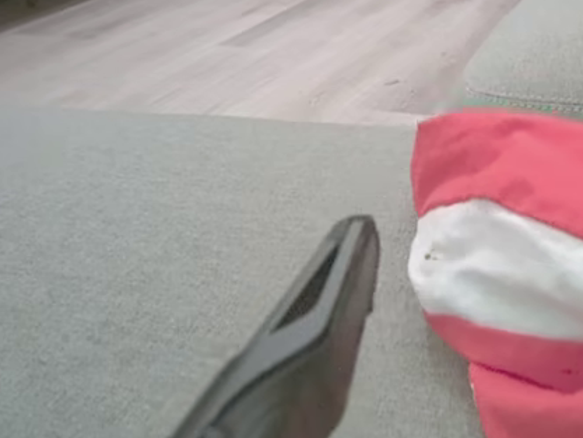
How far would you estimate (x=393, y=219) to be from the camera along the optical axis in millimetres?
317

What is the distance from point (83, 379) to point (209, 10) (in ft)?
6.732

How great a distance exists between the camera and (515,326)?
0.200m

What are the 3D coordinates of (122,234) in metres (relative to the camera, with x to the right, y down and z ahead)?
(-0.075, 0.006, 0.361)

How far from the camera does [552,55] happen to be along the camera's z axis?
1.825 ft

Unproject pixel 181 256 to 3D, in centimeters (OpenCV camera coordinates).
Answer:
(-4.5, 1.6, 33.2)

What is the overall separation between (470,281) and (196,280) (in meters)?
0.136

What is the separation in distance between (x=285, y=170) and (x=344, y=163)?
0.102ft

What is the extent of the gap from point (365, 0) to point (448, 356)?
1.989m

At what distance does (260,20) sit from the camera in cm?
205.4

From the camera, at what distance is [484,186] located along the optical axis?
0.736ft

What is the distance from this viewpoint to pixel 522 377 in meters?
0.199

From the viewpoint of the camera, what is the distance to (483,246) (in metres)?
0.212

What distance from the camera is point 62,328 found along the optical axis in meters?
0.308

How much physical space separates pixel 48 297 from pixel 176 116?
0.180 metres

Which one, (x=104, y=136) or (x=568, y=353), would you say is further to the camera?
(x=104, y=136)

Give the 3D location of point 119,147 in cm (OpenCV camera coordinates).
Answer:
(-9.6, -4.3, 45.0)

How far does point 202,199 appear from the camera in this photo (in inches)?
14.73

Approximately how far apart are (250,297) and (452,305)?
0.101 meters
